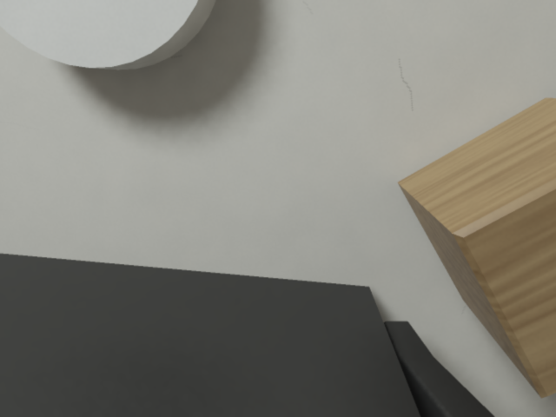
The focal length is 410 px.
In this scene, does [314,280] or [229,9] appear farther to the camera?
[314,280]

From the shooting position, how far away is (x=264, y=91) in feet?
0.44

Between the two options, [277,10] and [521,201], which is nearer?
[521,201]

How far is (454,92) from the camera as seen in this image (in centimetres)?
13.2

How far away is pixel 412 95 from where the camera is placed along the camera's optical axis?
13.2 centimetres

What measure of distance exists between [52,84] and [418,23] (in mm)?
117

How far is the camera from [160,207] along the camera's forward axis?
0.15 metres

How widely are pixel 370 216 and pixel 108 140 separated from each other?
0.09 meters

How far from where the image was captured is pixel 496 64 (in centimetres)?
12.9

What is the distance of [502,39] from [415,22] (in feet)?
0.09

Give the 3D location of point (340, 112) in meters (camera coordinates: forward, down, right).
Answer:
(0.135, -0.031, 0.020)

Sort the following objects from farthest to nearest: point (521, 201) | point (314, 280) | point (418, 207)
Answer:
1. point (314, 280)
2. point (418, 207)
3. point (521, 201)

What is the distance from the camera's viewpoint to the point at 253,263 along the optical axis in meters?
0.15

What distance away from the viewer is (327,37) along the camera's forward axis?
0.420 ft

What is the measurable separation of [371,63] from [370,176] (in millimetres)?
36

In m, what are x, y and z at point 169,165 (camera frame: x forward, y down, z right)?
(0.141, -0.015, -0.037)

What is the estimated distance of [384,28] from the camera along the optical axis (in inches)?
5.00

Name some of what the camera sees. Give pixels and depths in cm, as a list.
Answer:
- block [500, 233]: 9.0 cm
